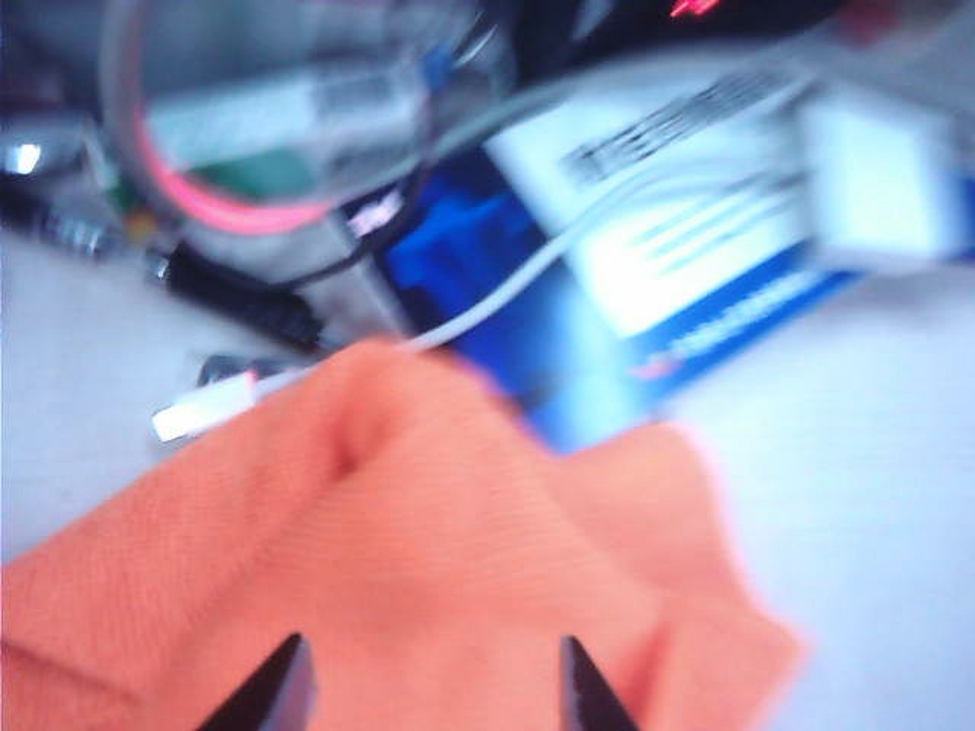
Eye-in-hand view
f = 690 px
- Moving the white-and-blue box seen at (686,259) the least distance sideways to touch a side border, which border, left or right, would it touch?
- Right.
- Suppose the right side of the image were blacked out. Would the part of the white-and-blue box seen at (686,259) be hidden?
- Yes.
